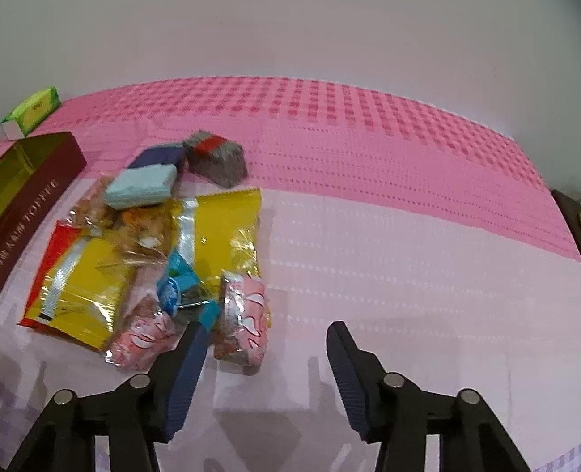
Please report the distance between the lens and point (300, 104). In centimeters, please. Format: JSON
Answer:
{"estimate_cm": 35.9}
Is point (297, 300) farther from the camera than point (375, 458), or is it the other way around? Format: JSON
Answer:
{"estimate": "point (297, 300)"}
Distance from point (300, 104) to point (447, 125), in centimeters? Format: JSON
Answer:
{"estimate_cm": 24.2}
Please report the distance between the lens and point (78, 285). In centimeters, please. Format: JSON
Answer:
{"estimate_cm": 14.6}
